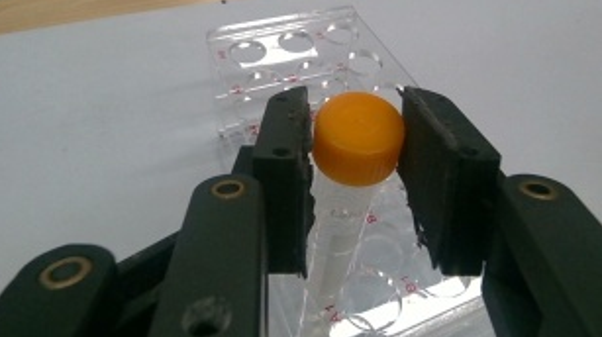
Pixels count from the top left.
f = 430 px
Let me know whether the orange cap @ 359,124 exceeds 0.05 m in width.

Nope

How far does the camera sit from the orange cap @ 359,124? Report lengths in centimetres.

8.7

